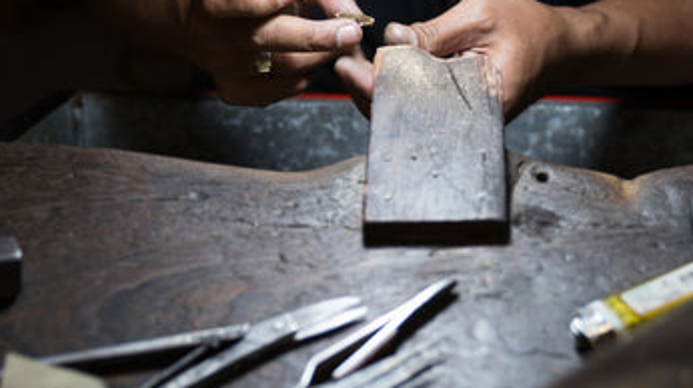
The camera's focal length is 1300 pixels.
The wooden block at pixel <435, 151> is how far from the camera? 0.723 metres, roughly.
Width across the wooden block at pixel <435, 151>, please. Maybe 0.075 metres.
